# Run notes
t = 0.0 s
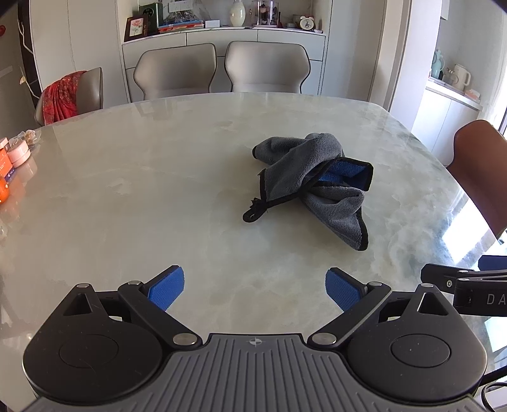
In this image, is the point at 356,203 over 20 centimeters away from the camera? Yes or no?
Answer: yes
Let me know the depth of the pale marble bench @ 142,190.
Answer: 36 centimeters
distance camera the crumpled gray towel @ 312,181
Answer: 31 centimeters
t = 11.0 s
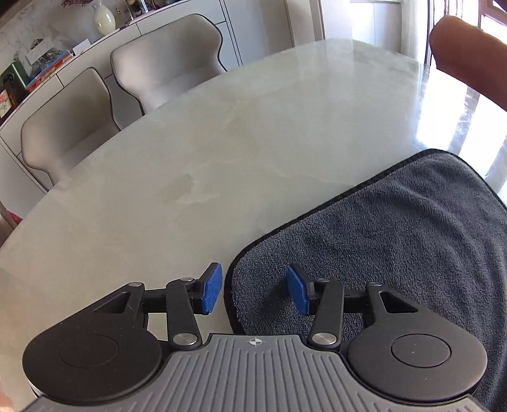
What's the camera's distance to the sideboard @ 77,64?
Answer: 64 centimeters
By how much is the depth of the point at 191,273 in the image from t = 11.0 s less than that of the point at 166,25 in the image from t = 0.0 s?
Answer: 87 centimeters
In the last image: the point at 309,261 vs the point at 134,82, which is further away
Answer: the point at 134,82
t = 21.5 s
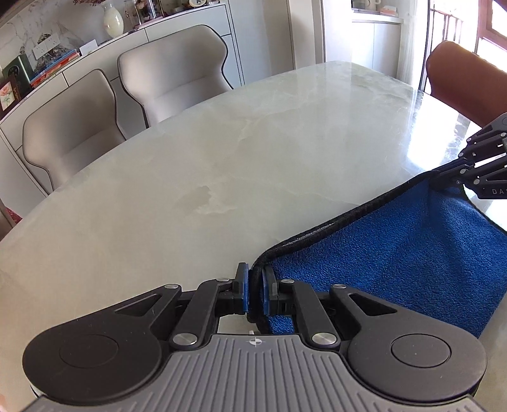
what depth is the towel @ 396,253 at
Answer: 19 centimeters
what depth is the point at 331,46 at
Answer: 100 centimeters
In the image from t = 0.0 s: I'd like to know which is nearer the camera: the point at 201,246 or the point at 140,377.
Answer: the point at 140,377
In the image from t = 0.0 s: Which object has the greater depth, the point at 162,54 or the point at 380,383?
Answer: the point at 162,54
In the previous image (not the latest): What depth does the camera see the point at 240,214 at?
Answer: 21 centimeters
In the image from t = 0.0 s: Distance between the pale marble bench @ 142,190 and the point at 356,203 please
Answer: 32 centimeters
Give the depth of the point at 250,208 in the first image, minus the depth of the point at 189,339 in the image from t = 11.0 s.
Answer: 26 centimeters
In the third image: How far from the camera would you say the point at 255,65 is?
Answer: 114 centimeters
